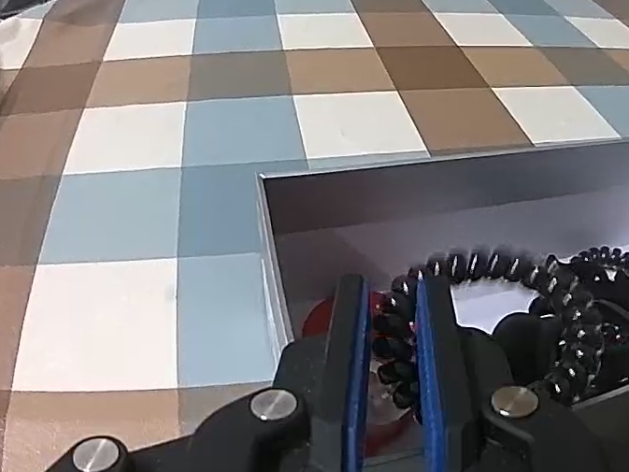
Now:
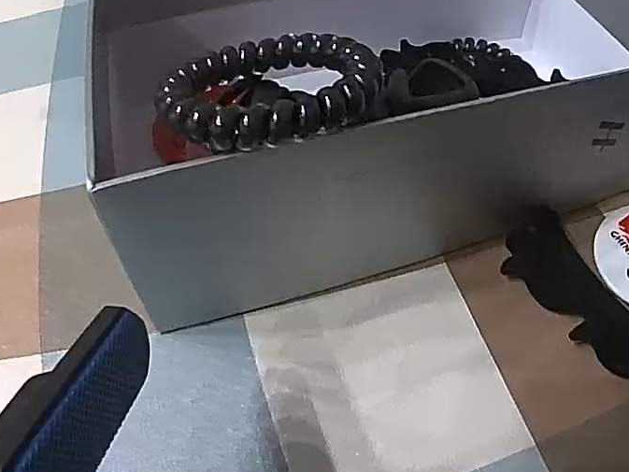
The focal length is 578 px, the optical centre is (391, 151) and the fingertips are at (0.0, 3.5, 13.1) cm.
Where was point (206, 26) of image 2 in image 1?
[365, 238]
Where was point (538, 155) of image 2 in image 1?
out of view
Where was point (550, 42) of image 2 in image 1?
out of view
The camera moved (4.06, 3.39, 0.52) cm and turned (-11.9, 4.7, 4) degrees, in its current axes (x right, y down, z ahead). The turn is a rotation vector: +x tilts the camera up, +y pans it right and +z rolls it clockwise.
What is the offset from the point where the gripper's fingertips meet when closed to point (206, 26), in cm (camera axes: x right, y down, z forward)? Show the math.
In image 1: (365, 238)
Lens distortion: too large to triangulate
Depth by eye ~ 19.5 cm
Right of the camera ~ -6.6 cm
Down from the camera ~ -4.5 cm
From the fingertips = (right, down, depth) - fingertips = (-6.6, -4.5, 19.5) - (0.0, 3.5, 13.1) = (-6.6, -8.0, 6.4) cm
Would closing now pinch that exact spot? no
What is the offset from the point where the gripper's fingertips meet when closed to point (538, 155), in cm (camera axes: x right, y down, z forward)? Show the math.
In image 1: out of view, so can't triangulate
Depth by eye ~ 16.0 cm
Right of the camera = (x - centre x) * depth / focal length = (538 - 391) * 16.0 / 578 = 4.1 cm
Down from the camera = (y - centre y) * depth / focal length = (155 - 151) * 16.0 / 578 = 0.1 cm
From the fingertips = (right, down, depth) - fingertips = (4.1, 0.1, 16.0) - (0.0, 3.5, 13.1) = (4.1, -3.4, 2.9) cm
Would closing now pinch that exact spot? no
